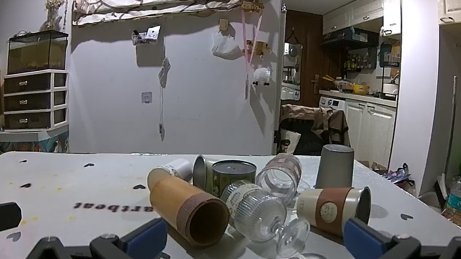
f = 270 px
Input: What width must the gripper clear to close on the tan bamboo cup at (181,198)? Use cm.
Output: 6.2 centimeters
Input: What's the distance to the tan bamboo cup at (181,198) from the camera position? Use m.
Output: 0.341 meters
